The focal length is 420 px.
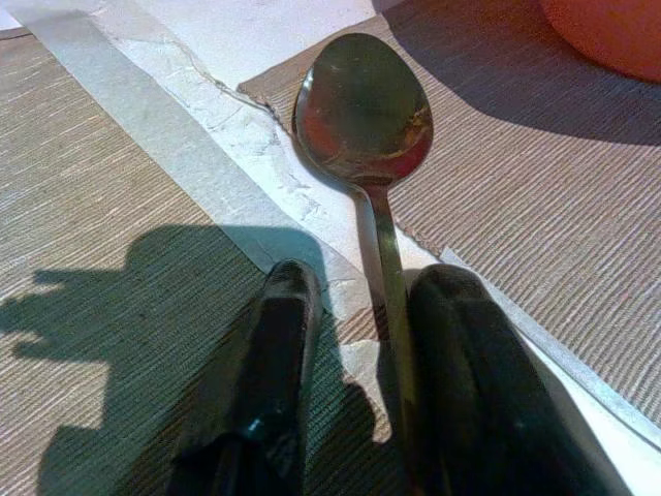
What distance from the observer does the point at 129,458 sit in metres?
0.086

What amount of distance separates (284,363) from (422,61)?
0.128 metres

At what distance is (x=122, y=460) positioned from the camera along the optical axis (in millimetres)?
86

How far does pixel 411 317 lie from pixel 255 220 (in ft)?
0.165

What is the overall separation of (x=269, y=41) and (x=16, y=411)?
0.478 feet

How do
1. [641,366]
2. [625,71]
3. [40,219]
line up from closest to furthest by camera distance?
[641,366] < [40,219] < [625,71]

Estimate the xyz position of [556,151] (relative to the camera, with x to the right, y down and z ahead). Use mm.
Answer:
(67, -30, 126)

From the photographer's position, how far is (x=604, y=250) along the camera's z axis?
10.8cm

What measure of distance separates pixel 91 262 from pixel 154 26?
117 millimetres

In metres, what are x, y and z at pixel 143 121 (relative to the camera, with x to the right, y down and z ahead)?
(-0.065, -0.043, 0.140)

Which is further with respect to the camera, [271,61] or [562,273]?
[271,61]

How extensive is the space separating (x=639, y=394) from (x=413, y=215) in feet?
0.214

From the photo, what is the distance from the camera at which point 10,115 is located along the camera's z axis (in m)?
0.144

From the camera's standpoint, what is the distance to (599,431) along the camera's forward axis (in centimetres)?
8.6

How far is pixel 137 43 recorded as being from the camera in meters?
0.167

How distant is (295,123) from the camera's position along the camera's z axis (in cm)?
13.3

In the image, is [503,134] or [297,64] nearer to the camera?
[503,134]

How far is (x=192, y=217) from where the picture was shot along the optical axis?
0.118m

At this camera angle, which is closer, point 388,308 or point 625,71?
point 388,308

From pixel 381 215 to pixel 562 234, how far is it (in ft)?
0.159

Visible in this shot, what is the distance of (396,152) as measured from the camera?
12.4 cm

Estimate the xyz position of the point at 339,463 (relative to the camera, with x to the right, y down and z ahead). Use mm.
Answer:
(1, 43, 85)

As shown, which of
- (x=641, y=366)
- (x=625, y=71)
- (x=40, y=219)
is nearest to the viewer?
(x=641, y=366)
